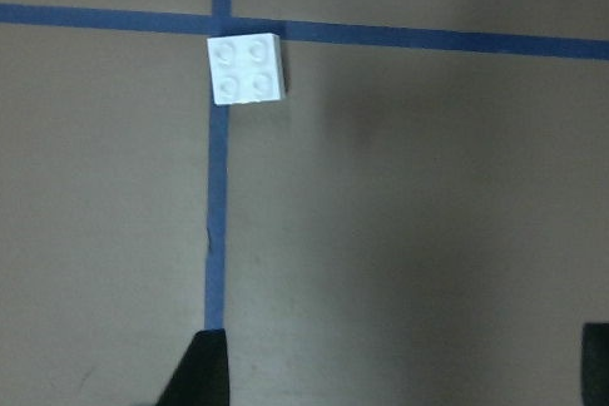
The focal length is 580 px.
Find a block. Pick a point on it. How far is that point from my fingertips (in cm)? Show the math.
Where the fingertips would meet: at (400, 338), depth ≈ 16.0 cm
Block: at (244, 62), depth ≈ 27.9 cm
Ahead = object depth - fingertip depth = 27.9 - 16.0 = 11.9 cm
Right of the fingertips ≈ -6.5 cm
Down from the fingertips ≈ -9.0 cm
Distance = √(ahead² + right² + down²) = √(11.9² + (-6.5)² + (-9.0)²) = 16.3 cm
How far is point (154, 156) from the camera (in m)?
0.305
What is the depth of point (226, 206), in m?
0.307
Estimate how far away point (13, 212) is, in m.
0.308
